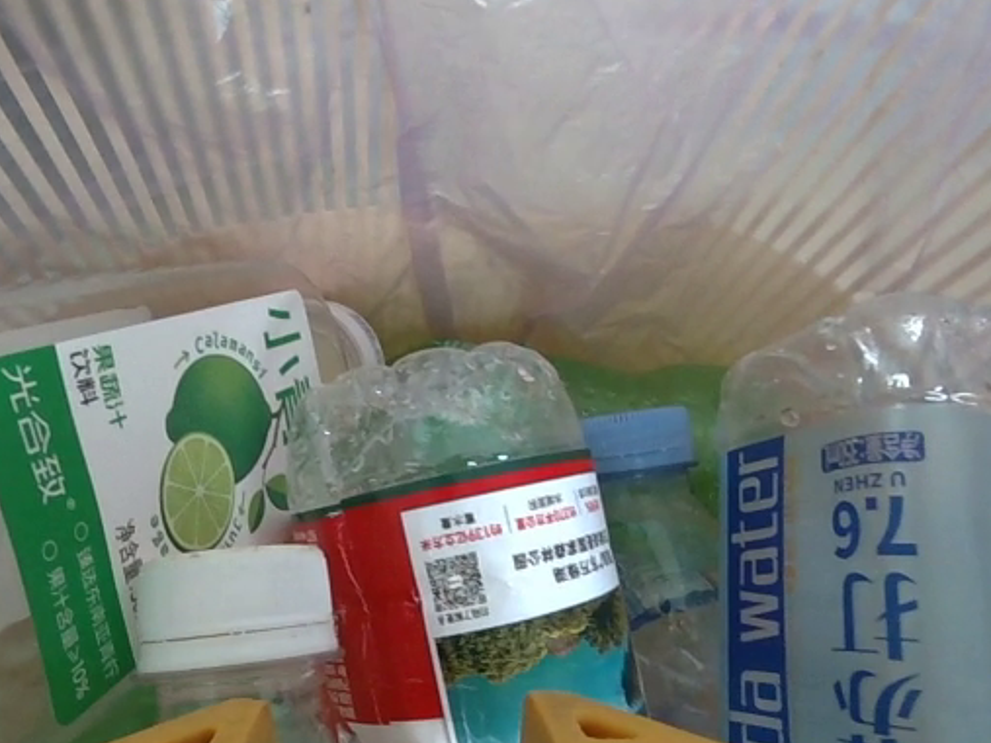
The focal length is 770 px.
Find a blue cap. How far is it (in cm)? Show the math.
Position in the image: (642, 440)
Edges: (635, 410), (642, 470)
Size in pixels = √((642 − 635)² + (470 − 410)²) = 60 px
Real size ≈ 1.4 cm
Distance from the camera = focal length × real size ÷ size in pixels = 770 × 1.4 ÷ 60 = 18.0 cm
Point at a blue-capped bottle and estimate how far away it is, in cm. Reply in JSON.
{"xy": [663, 538], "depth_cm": 17.7}
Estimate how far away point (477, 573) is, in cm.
12.1
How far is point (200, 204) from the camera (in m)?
0.175
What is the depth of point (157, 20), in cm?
12.8
